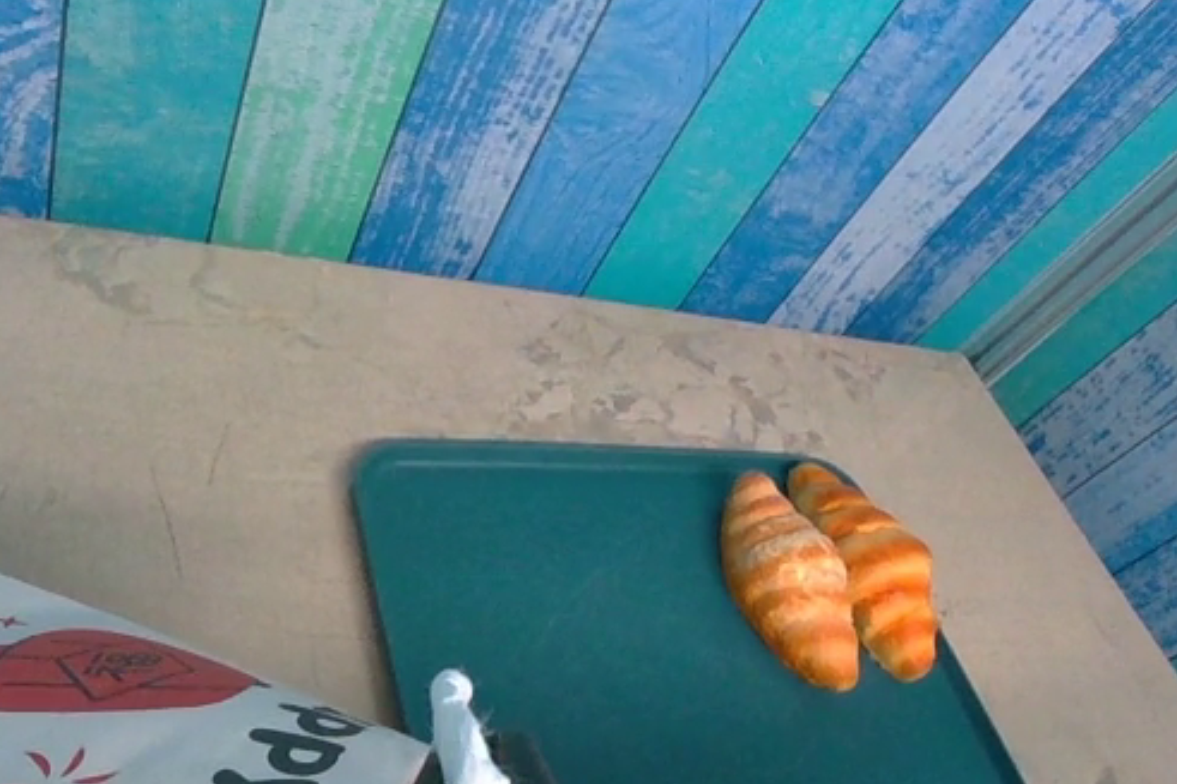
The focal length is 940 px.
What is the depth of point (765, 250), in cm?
74.1
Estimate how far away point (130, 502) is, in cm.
44.8
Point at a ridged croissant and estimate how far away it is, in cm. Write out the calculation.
Location: (885, 555)
Opposite edges: (836, 476), (930, 667)
Size in the image = √((930 - 836)² + (667 - 476)²) = 213 px
True size ≈ 13.5 cm
Distance from the camera = focal length × true size / size in the image = 940 × 13.5 / 213 = 59.6 cm
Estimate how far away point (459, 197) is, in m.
0.62
